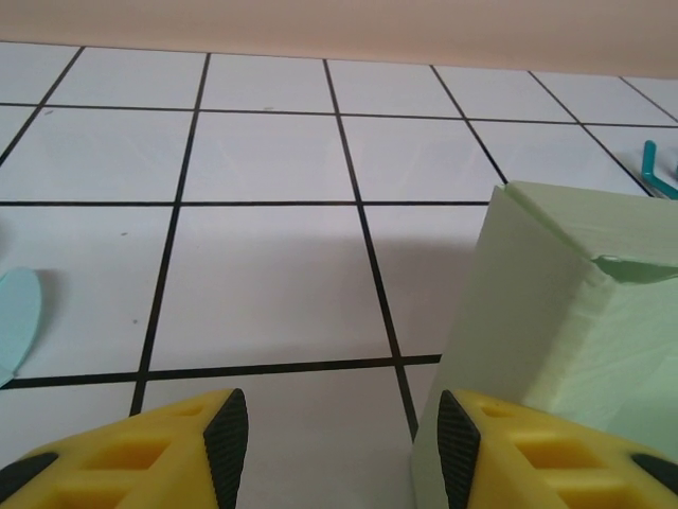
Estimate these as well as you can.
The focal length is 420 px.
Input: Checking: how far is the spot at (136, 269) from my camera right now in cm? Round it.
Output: 19 centimeters
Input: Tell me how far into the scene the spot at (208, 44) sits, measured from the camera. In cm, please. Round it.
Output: 37 centimeters
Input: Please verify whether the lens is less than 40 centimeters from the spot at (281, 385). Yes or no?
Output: yes
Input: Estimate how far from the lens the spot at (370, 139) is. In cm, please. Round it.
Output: 29 centimeters
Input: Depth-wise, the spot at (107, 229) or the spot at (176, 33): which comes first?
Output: the spot at (107, 229)
